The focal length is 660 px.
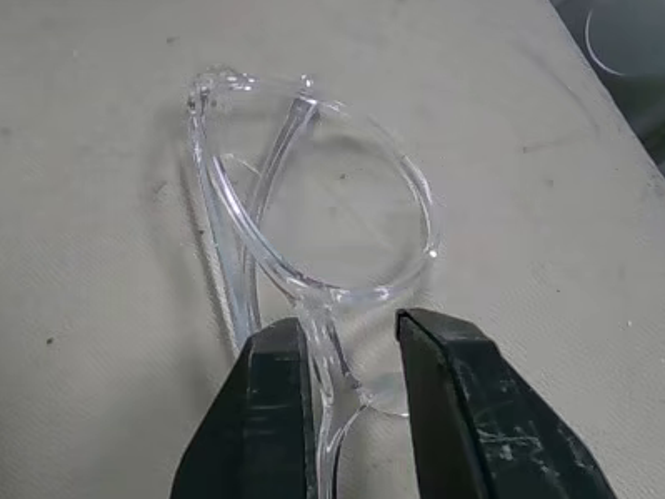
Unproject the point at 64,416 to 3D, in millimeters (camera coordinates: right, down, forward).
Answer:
(-47, 29, 112)

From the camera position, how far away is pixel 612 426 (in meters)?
0.12

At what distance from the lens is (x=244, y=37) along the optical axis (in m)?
0.15

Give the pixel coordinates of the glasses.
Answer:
[312,236]

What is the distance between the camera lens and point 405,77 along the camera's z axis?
14.4 cm

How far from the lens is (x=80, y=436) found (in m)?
0.11

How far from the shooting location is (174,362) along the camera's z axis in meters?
0.12

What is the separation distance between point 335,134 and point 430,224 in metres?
0.03

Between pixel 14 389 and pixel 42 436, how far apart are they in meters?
0.01

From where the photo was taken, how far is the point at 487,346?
8.4 cm

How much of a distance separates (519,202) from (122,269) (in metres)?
0.08

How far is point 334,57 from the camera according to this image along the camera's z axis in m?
0.14

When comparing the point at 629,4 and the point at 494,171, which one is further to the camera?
the point at 629,4

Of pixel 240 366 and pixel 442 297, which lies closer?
pixel 240 366

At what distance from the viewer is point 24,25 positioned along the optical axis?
145 mm

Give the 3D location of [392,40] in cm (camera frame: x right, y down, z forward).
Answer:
(1.3, -4.6, 14.7)

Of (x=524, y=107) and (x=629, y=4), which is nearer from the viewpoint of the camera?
(x=524, y=107)
